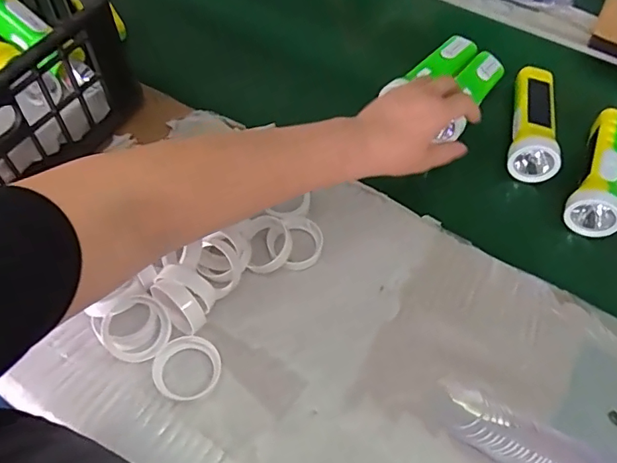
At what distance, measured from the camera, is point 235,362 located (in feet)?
1.354

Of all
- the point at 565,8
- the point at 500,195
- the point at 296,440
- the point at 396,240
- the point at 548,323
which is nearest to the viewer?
the point at 296,440

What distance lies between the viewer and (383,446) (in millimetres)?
383

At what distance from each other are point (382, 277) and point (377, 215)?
2.90 inches

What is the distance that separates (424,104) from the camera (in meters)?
0.425

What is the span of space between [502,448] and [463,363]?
69 millimetres

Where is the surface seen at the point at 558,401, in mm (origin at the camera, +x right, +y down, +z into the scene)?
(204, 139, 396)

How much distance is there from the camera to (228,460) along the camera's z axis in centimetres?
36.9

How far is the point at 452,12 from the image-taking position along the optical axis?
0.858m

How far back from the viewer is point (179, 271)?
412 mm

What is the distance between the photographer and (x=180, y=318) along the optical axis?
43.6 centimetres

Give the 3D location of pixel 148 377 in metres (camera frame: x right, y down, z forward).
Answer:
(-0.128, 0.117, 0.396)

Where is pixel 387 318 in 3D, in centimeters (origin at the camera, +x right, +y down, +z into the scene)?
(7.1, 7.8, 44.1)

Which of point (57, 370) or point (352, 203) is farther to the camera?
point (352, 203)

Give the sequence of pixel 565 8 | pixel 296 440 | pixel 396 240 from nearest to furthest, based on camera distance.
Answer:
pixel 296 440, pixel 396 240, pixel 565 8

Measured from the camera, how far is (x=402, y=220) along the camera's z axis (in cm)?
50.2

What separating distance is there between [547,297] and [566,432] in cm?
11.7

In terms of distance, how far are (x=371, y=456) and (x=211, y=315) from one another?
0.569 ft

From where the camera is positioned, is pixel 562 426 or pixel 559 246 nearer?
pixel 562 426

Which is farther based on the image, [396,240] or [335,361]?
[396,240]

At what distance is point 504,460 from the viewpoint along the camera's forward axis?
37.6cm

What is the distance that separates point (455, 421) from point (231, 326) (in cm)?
20.1

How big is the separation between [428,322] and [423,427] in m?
0.090
